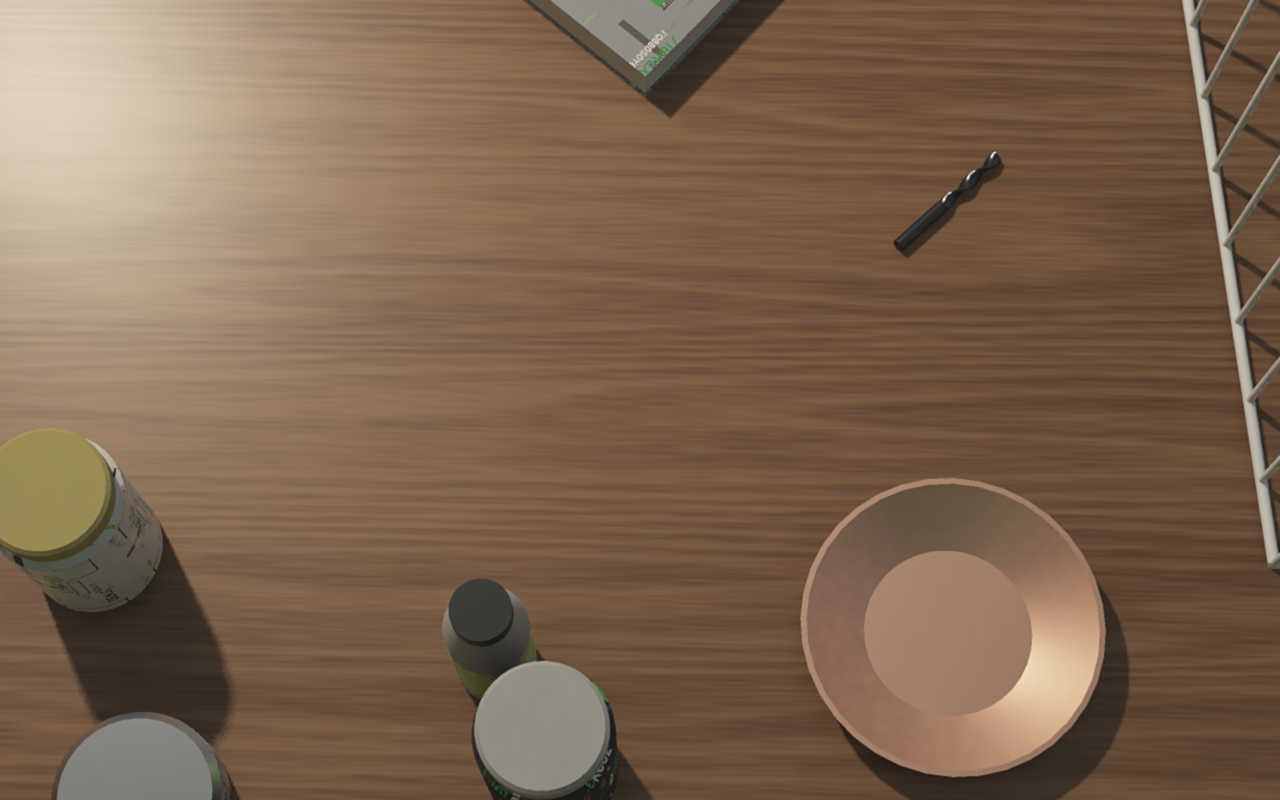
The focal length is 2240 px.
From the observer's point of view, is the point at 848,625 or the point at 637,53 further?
the point at 637,53

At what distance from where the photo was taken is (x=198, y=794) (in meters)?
1.11

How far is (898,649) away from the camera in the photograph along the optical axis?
1.16 meters

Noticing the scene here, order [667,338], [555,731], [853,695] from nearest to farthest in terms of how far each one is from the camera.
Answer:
[555,731]
[853,695]
[667,338]

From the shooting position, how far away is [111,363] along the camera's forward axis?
121.6 centimetres

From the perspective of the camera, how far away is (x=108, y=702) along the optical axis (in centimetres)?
115.8

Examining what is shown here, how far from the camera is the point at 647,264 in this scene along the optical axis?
1234mm

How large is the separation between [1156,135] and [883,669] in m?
0.35

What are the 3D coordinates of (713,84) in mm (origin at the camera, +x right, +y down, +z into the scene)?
(42, -179, 1268)

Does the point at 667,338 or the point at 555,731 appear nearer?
the point at 555,731

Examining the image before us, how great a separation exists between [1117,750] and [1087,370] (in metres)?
0.21

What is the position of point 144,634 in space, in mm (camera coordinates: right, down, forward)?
(-259, 123, 1169)

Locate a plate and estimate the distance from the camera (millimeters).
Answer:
(953, 627), 1165 millimeters

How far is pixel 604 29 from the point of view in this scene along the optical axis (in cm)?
125.0

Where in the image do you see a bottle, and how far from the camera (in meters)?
(486, 634), 1.043 meters

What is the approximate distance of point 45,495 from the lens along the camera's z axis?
3.521 feet

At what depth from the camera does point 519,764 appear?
1021mm

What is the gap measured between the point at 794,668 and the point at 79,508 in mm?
371

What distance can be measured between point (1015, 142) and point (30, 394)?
0.56 m
